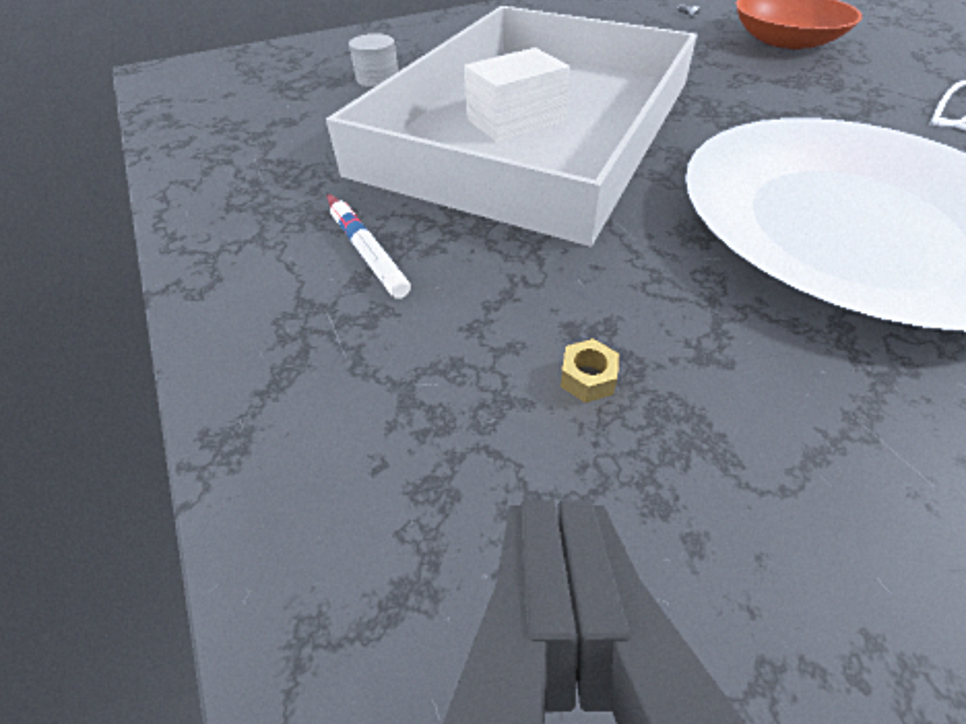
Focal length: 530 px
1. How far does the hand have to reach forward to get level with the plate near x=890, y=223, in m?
0.250 m
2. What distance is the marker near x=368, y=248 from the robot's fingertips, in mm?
241 mm
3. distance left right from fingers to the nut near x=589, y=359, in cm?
Right by 3.1 cm
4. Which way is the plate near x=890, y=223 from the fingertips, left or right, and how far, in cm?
Right by 24.0 cm
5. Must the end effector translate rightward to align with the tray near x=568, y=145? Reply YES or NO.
YES
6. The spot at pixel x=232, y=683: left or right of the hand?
Left
